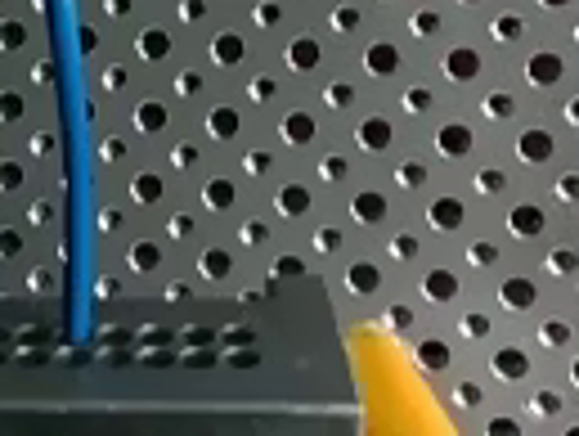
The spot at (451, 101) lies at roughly 359 millimeters from the camera.
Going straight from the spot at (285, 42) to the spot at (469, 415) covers 115 millimeters.
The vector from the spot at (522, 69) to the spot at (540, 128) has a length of 16 millimeters.
